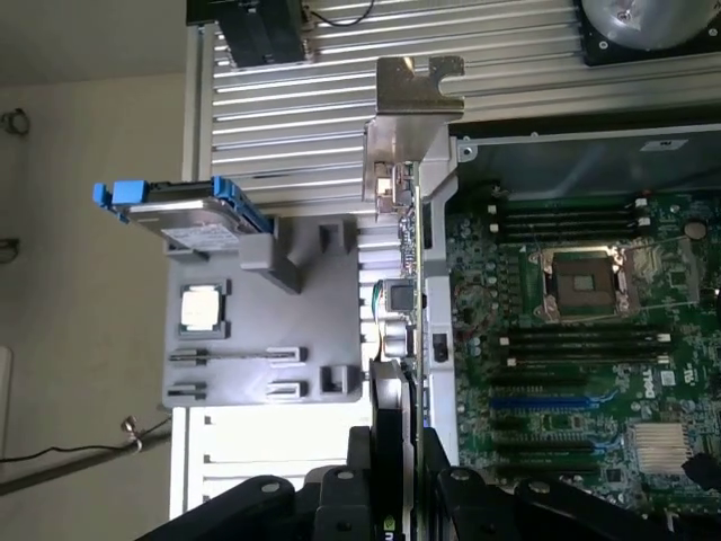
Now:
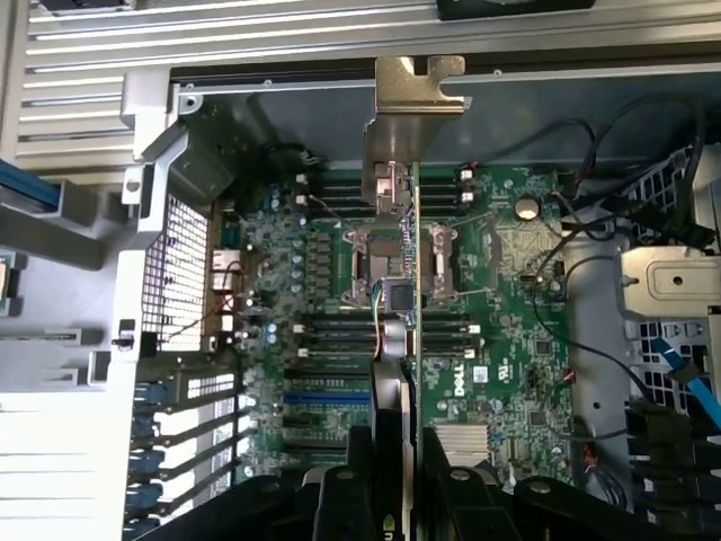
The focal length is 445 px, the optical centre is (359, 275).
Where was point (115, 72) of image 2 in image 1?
[290, 118]
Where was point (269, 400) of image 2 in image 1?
[476, 406]
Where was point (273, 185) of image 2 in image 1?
[461, 215]
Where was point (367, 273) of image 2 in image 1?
[555, 290]
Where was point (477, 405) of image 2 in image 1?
[668, 405]
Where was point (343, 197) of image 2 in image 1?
[525, 224]
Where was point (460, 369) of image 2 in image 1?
[648, 373]
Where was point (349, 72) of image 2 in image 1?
[604, 125]
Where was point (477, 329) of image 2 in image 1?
[667, 338]
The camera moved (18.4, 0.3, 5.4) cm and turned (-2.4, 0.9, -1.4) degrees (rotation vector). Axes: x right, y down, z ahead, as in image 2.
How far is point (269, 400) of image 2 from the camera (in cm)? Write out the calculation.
Same point in image 1: (476, 406)
Lens distortion: small
Corrected for the turn = (476, 406) rotated by (2.4, -0.9, 1.4) degrees = (464, 388)
Shift in x = 464 - 269 = 195 px
Pixels from centre = 464 - 359 = 105 px
Depth = (focal length * move right - pixels from centre * move ahead) / shift = (445 * 18.4 - 105 * 5.4) / 195 = (8188 - 567) / 195 = 7621 / 195 = 39.1 cm
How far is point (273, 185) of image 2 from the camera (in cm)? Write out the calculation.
Same point in image 1: (461, 215)
Lens distortion: small
Corrected for the turn = (461, 215) rotated by (2.4, -0.9, 1.4) degrees = (456, 199)
Shift in x = 456 - 273 = 183 px
Pixels from centre = 456 - 359 = 97 px
Depth = (focal length * move right - pixels from centre * move ahead) / shift = (445 * 18.4 - 97 * 5.4) / 183 = (8188 - 523.8) / 183 = 7664.2 / 183 = 41.9 cm
